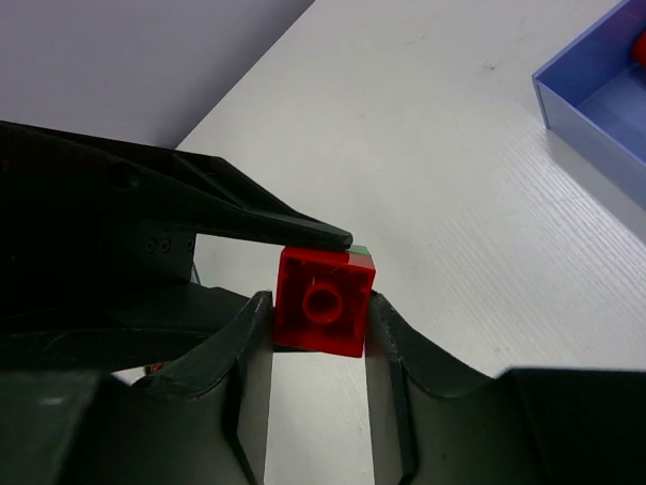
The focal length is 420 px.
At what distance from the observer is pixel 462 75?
41.6 cm

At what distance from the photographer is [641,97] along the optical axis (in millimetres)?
322

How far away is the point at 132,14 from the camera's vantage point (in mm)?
537

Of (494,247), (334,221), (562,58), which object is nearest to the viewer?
(562,58)

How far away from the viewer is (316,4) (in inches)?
22.54

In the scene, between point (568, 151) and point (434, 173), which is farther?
point (434, 173)

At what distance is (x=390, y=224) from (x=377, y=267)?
0.044 metres

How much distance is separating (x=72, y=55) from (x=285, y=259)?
22.54 inches

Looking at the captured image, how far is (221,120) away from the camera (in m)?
0.613

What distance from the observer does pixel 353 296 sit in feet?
0.457

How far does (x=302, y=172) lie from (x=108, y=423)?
466 mm

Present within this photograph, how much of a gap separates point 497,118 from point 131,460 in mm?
408

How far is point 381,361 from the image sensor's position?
0.098 meters

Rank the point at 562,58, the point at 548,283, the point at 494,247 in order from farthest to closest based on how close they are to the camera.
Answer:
the point at 494,247
the point at 548,283
the point at 562,58

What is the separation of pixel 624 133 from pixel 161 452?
1.266 feet

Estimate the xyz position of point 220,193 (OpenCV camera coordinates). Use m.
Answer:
(-0.037, -0.018, 0.153)

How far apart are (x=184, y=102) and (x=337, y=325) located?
24.31 inches

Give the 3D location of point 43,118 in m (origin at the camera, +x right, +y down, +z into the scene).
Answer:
(-0.398, -0.177, 0.588)

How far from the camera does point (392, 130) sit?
443 millimetres

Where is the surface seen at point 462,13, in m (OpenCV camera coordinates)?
(0.146, -0.240, 0.437)

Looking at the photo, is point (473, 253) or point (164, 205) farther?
point (473, 253)

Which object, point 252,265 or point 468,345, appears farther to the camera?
point 252,265

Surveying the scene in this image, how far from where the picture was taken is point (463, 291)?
0.357 metres
